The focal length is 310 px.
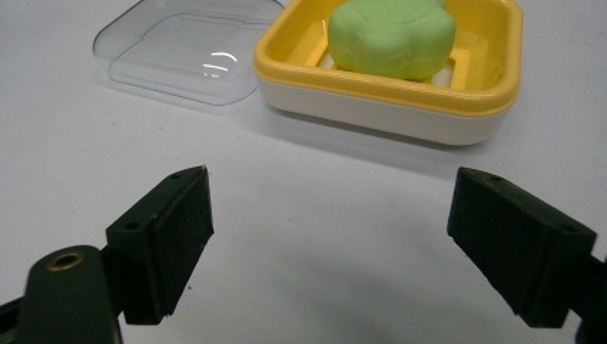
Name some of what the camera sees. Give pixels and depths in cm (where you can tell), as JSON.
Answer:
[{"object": "green flower-shaped soap", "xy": [392, 37], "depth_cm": 14.6}, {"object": "yellow soap dish", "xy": [487, 86]}]

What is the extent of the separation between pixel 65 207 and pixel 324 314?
149mm

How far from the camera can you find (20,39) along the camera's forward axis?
285 mm

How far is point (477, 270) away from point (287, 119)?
122mm

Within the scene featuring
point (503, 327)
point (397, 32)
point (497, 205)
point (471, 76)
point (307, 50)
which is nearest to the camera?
point (497, 205)

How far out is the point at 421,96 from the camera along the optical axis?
5.33 inches

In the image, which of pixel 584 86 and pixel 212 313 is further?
pixel 584 86

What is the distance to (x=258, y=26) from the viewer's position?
0.250 meters

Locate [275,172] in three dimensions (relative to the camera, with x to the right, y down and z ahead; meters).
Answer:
(-0.014, 0.000, 0.164)

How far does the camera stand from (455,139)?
146 mm

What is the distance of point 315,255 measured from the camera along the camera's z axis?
13.5 cm

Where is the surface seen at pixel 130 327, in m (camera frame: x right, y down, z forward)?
(-0.061, 0.055, 0.111)

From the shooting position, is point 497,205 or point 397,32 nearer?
point 497,205

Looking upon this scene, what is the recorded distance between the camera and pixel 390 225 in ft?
0.457

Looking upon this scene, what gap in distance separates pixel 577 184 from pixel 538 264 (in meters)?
0.103

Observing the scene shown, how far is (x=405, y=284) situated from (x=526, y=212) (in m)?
0.064

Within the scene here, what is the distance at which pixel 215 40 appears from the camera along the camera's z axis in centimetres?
24.5

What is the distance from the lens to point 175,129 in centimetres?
19.2
